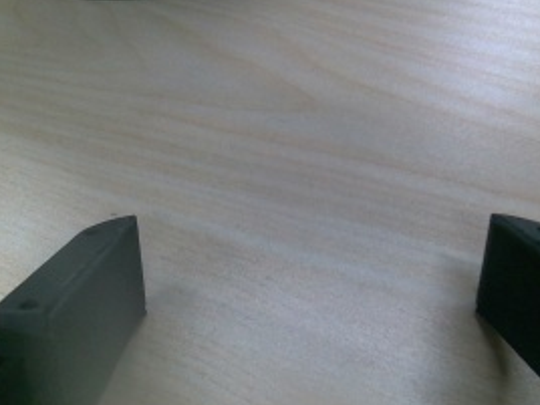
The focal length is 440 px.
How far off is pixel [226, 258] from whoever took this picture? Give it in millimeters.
110
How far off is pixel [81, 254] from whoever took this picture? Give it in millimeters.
71
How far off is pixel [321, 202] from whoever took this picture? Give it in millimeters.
118
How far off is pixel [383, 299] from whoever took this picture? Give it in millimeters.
105
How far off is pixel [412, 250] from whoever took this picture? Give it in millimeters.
111
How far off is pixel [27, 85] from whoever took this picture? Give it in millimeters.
140
